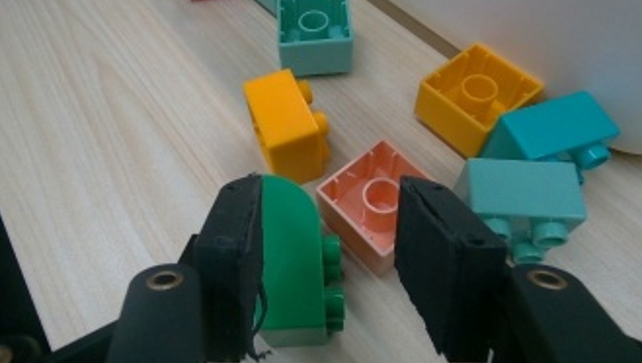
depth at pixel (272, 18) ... 9 in
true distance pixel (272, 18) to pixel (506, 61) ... 5 in
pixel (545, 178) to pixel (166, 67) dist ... 7 in
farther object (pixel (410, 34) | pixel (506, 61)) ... pixel (410, 34)
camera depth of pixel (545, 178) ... 5 in
